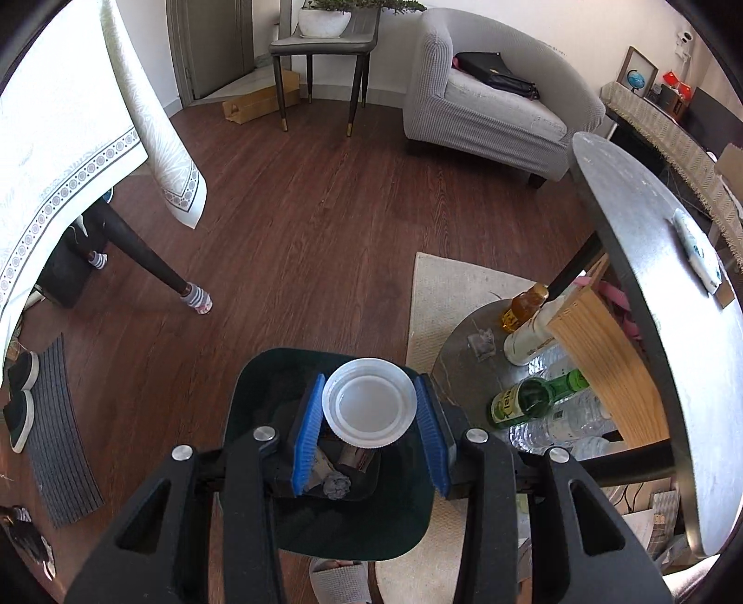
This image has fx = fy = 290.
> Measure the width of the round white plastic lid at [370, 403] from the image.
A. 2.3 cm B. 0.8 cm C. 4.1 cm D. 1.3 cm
C
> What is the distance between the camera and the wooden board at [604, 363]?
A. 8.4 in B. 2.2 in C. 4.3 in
A
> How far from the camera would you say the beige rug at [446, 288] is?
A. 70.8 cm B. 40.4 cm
A
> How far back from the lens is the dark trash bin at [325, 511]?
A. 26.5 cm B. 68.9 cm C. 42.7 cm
C
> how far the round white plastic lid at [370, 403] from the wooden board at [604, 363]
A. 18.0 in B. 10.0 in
B
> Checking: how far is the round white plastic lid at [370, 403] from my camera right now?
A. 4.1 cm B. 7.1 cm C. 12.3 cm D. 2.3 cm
C
